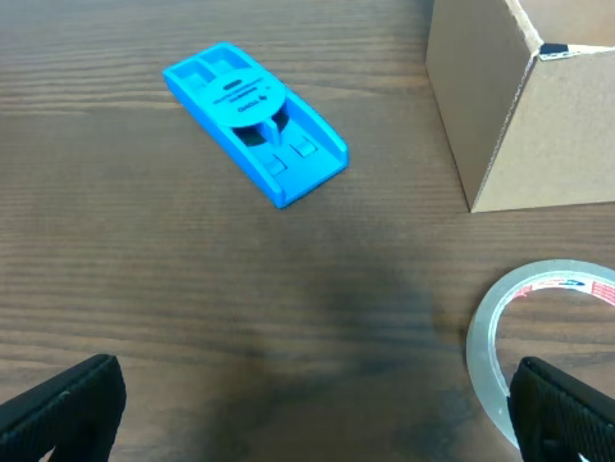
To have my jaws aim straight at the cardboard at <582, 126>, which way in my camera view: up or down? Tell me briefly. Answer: Move up in the image.
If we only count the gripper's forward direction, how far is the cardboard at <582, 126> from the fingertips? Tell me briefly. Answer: 10.7 cm.
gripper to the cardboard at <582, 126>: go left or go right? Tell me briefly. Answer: Looks like right.
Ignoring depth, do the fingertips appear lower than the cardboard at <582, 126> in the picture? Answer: Yes.
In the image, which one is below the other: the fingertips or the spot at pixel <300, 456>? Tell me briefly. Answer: In the image, the spot at pixel <300, 456> is below the fingertips.
